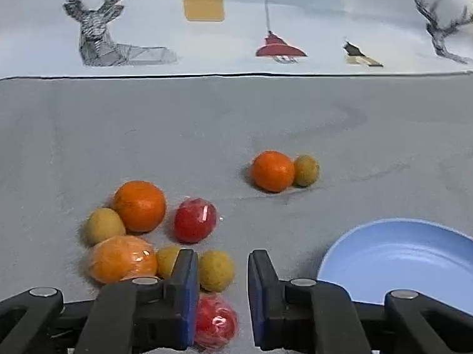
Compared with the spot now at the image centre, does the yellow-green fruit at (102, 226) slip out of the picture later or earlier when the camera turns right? earlier
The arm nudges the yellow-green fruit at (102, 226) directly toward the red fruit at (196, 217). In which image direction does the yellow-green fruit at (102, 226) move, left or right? right
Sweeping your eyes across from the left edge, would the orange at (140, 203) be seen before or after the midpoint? before
